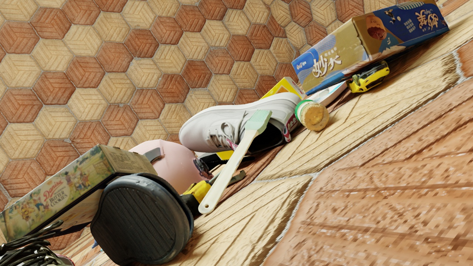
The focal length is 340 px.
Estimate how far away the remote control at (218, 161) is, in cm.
65.4
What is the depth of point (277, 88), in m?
0.752
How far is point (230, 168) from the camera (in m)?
0.499
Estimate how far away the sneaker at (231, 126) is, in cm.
63.4
